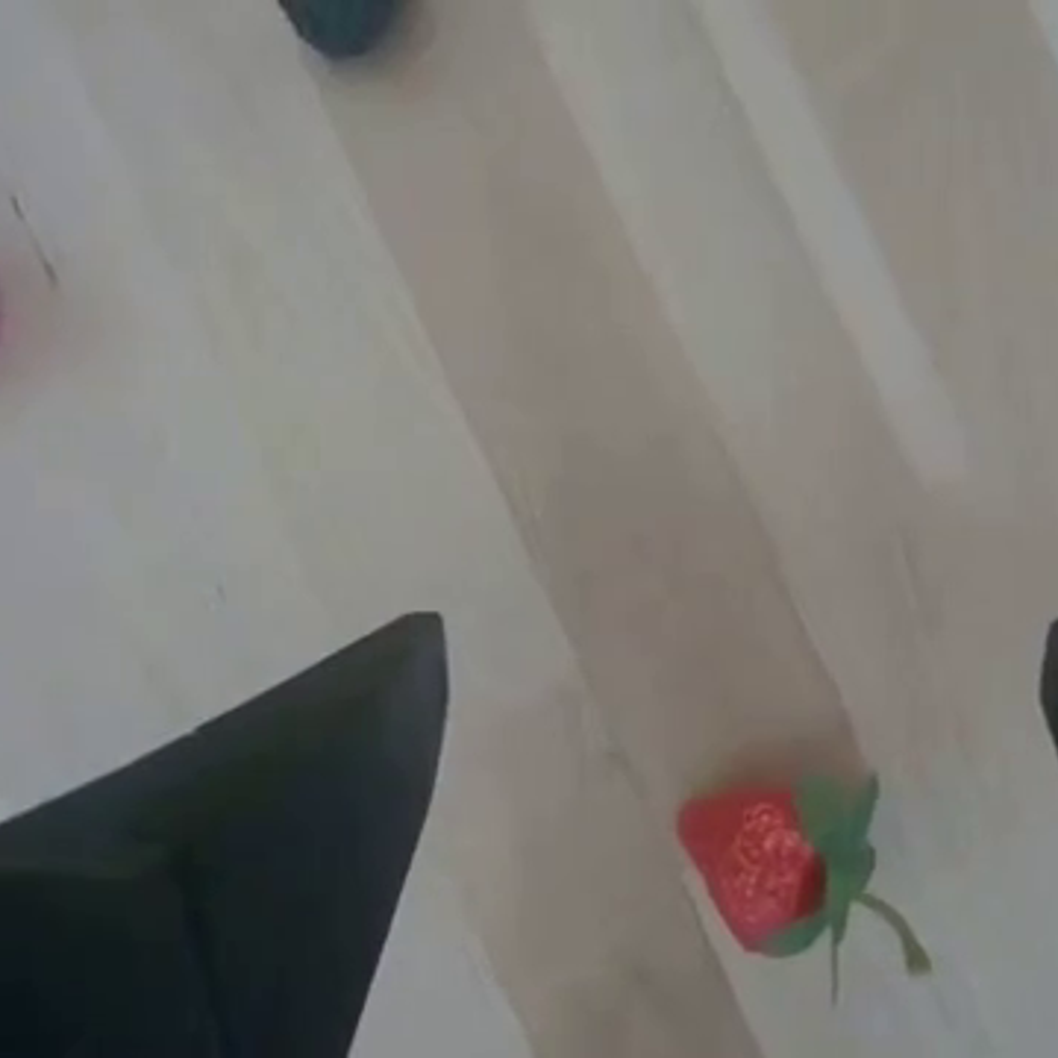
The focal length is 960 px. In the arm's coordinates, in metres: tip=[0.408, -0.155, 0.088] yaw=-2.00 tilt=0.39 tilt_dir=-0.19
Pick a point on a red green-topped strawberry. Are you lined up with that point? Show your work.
Red green-topped strawberry: pixel (777, 841)
Where the gripper would land: (738, 622)
Gap right in the image: about 0.008 m
Gap up in the image: about -0.038 m
Image right, in the arm's axes = (cos(yaw), sin(yaw)) = (cos(-2.00), sin(-2.00)) = (-0.416, -0.909)
Image up, in the arm's axes = (-sin(yaw), cos(yaw)) = (0.909, -0.416)
Move = gap right * image right + gap up * image up = 0.008 * (-0.416, -0.909) + (-0.038) * (0.909, -0.416) = (-0.038, 0.009) m
New position = tip + move = (0.408, -0.155) + (-0.038, 0.009) = (0.370, -0.146) m
Distance to move = sqrt((-0.038)^2 + 0.009^2) = 0.039 m
Lined up (within 0.02 m)? 0.039 >= 0.02, so no
